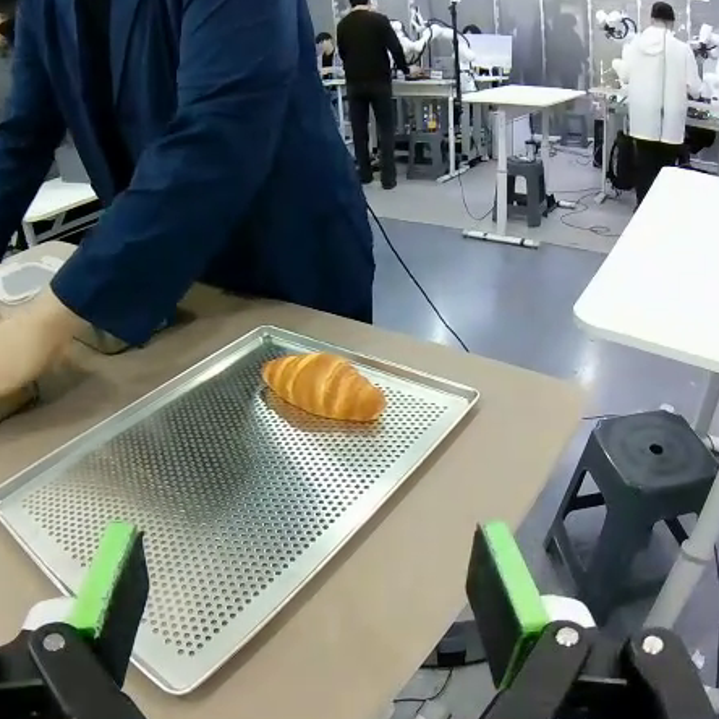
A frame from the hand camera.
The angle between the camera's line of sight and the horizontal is 32 degrees.
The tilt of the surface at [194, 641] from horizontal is 0 degrees.
